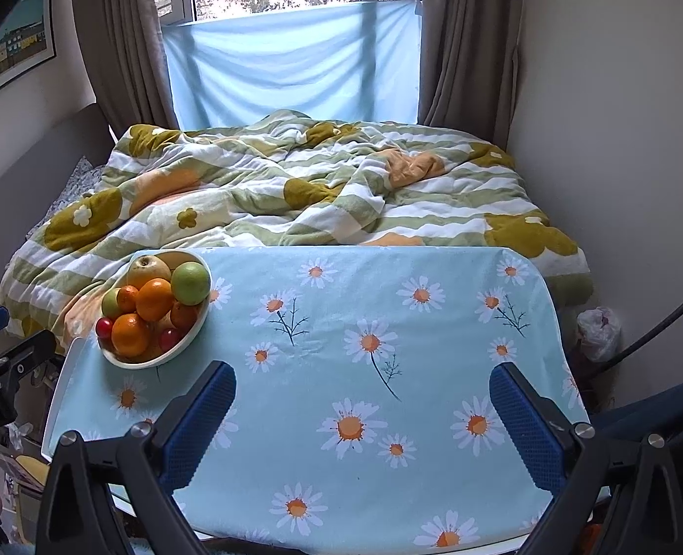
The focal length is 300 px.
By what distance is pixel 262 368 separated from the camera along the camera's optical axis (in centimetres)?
33.0

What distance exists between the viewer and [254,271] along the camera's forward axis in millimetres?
429

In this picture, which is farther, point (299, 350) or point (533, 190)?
point (533, 190)

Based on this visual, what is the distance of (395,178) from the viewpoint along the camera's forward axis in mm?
869

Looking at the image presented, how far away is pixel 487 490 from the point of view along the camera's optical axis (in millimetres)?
219

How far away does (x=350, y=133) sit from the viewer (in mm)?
1070

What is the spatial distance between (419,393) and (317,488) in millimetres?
147

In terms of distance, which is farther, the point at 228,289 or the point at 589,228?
the point at 589,228

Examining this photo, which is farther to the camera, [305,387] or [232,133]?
[232,133]

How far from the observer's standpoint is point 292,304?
1.273 ft

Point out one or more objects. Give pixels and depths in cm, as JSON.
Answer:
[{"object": "white plastic bag", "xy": [599, 333], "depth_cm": 58.0}, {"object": "cream bowl", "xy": [180, 344], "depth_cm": 31.1}, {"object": "light-blue daisy cloth", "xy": [409, 362], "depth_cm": 32.7}, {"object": "green apple", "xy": [191, 283], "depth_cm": 33.4}, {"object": "blue sheet", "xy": [291, 62], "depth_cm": 121.3}]

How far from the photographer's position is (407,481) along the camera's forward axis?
239mm

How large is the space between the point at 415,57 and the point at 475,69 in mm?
310

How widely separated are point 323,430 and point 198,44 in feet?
5.69

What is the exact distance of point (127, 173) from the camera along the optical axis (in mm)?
904

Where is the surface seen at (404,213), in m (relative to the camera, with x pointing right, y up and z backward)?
(0.170, 0.176, -0.804)

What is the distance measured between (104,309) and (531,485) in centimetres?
56.9

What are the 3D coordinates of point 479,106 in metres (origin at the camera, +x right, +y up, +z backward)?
(0.649, 0.831, -1.175)
